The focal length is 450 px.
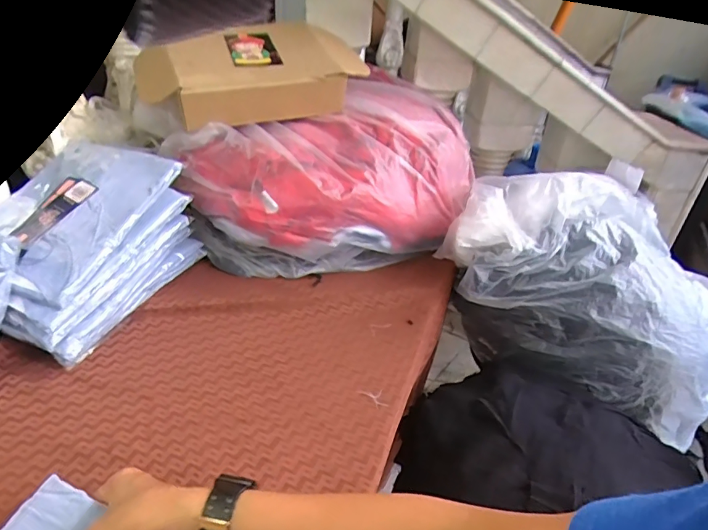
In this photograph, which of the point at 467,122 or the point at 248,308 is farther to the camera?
the point at 467,122

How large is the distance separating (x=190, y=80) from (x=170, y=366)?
1.383 feet

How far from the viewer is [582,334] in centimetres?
69.9

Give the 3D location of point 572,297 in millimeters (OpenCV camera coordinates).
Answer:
(341, 50, 697)

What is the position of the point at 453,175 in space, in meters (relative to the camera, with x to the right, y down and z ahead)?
(0.181, -0.163, 0.812)

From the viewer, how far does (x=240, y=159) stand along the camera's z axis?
68.0 cm

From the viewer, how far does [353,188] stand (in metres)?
0.691

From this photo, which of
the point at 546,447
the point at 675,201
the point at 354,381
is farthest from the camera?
the point at 675,201

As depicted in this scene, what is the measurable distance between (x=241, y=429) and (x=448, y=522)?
31.0cm

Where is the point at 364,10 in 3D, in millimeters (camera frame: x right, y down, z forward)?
(20, -490, 861)

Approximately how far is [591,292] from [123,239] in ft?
2.268

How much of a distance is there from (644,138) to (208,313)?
1009 mm

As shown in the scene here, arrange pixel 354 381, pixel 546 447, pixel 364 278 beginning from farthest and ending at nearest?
pixel 364 278, pixel 354 381, pixel 546 447

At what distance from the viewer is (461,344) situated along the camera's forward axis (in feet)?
4.220

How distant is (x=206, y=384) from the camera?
60.1 cm

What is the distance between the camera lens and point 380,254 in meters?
0.801

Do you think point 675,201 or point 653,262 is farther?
point 675,201

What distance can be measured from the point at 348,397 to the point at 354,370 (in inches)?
1.88

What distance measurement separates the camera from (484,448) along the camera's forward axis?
1.812 feet

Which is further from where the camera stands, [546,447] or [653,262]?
[653,262]

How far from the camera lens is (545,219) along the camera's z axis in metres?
0.744

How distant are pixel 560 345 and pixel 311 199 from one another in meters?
0.459

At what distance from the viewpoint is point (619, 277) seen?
27.08 inches
